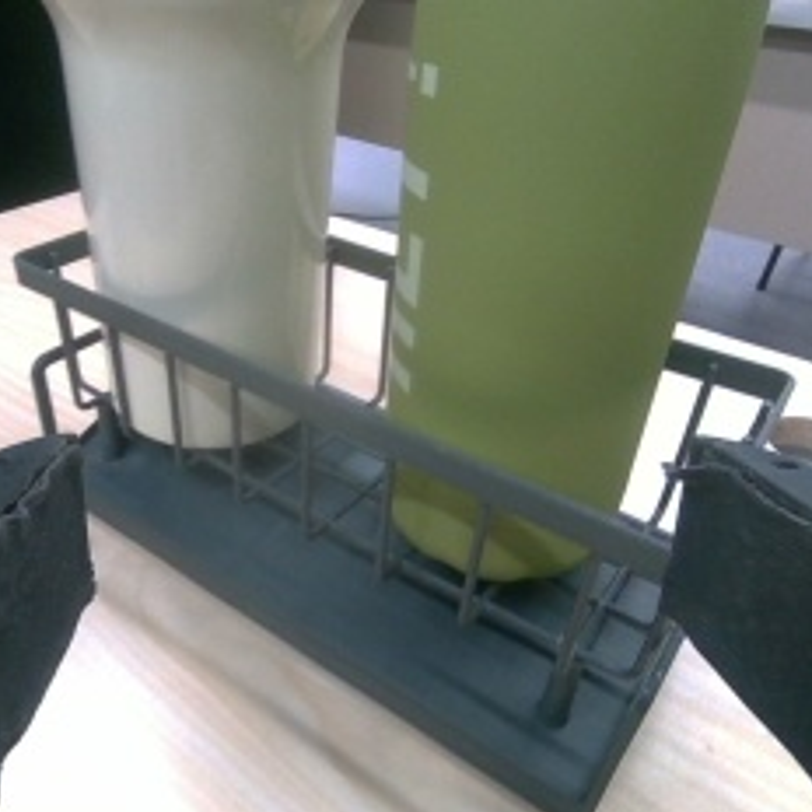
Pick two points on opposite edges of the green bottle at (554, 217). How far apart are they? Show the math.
Actual size ~ 6.6 cm
Edges: (405, 175), (695, 258)
Size in pixels = sqrt((695 - 405)**2 + (258 - 175)**2) = 302 px
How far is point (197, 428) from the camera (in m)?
0.260
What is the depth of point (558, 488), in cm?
18.8
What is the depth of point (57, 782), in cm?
21.6
